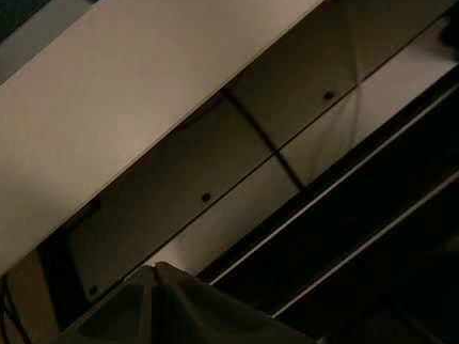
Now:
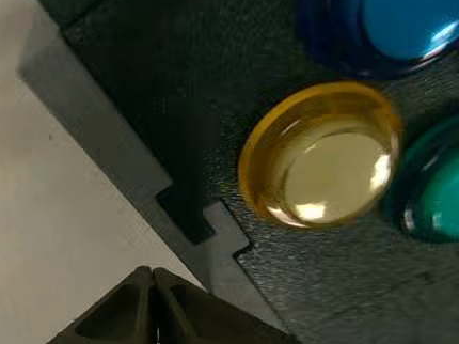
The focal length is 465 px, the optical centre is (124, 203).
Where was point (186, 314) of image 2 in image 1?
on the gripper
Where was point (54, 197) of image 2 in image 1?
out of view
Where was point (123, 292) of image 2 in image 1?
on the gripper
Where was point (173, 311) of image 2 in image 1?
on the gripper
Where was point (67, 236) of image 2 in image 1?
out of view
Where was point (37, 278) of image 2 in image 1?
out of view
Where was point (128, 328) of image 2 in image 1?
on the gripper
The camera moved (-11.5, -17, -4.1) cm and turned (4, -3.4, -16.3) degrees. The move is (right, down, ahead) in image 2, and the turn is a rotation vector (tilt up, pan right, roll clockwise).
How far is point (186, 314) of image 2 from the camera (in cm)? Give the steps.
Same point in image 1: it moves with the camera, so can't triangulate
Depth ≈ 10.4 cm
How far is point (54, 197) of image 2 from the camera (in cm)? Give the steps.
Same point in image 1: out of view, so can't triangulate
Depth ≈ 19.4 cm
